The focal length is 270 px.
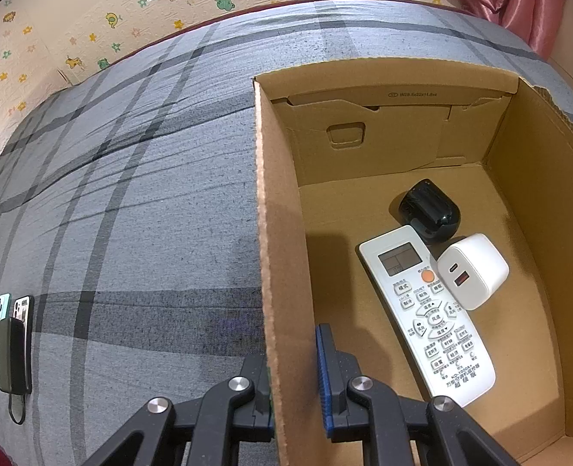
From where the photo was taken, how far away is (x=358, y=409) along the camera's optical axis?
0.066 meters

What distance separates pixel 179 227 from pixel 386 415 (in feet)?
0.789

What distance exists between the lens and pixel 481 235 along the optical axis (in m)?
0.158

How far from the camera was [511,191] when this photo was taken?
18.4 cm

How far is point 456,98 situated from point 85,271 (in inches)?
16.10

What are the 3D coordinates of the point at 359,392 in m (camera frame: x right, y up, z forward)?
(0.023, -0.049, 0.069)

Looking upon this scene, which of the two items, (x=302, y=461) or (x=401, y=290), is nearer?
(x=302, y=461)

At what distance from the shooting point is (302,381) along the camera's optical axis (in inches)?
3.28

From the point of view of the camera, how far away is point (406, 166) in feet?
0.736

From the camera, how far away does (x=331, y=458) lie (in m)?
0.127

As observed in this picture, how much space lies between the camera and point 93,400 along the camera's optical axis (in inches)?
6.56

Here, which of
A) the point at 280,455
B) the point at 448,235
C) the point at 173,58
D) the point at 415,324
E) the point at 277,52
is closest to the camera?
the point at 280,455

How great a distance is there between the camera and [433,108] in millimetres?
171

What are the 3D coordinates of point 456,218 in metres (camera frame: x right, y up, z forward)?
(0.125, 0.014, 0.169)

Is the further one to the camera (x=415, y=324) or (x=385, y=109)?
(x=385, y=109)

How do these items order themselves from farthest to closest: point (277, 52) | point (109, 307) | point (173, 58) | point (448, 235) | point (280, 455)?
point (173, 58)
point (277, 52)
point (109, 307)
point (448, 235)
point (280, 455)

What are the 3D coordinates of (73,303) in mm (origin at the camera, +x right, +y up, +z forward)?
(-249, -72, 227)

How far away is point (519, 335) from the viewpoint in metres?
0.135

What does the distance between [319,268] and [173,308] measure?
0.415ft

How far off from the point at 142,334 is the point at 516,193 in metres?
0.365

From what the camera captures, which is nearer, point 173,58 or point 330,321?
point 330,321

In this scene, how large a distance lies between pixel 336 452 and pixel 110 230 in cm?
32.1

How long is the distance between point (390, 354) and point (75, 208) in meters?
0.447
